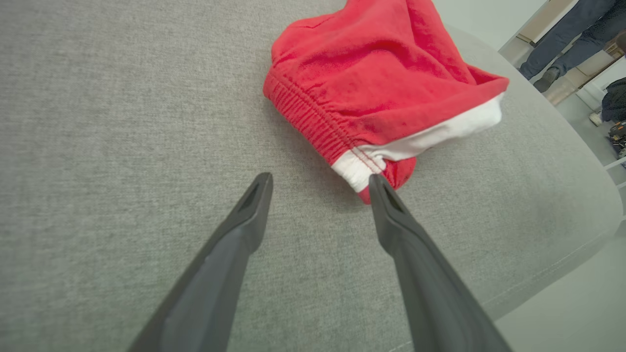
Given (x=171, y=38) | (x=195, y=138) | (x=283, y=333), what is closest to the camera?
(x=283, y=333)

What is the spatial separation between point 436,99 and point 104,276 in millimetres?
181

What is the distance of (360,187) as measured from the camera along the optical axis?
0.12m

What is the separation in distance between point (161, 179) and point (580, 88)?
14.343ft

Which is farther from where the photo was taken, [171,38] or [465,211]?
[465,211]

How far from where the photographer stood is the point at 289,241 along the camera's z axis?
0.395 ft

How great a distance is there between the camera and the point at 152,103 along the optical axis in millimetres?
124

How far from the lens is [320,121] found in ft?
0.39

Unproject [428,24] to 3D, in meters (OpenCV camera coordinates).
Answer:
(0.096, -0.119, 0.196)

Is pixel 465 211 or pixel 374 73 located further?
pixel 465 211

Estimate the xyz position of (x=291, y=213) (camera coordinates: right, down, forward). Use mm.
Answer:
(-12, 25, 127)

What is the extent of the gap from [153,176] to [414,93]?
0.14 m

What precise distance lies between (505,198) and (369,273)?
0.551 feet

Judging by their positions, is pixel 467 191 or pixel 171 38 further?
pixel 467 191

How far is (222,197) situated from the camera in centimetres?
11.7

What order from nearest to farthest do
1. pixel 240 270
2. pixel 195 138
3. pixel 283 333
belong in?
pixel 240 270
pixel 283 333
pixel 195 138

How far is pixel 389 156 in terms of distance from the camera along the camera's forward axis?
12.4 cm

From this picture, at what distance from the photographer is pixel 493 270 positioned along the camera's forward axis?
0.17m

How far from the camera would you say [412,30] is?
7.71 inches

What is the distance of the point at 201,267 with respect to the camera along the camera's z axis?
0.06 meters

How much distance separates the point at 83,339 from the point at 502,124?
37.9cm

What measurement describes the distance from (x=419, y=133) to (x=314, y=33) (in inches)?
3.87

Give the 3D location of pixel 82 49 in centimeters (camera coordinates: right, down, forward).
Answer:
(-12.9, -6.5, 12.5)
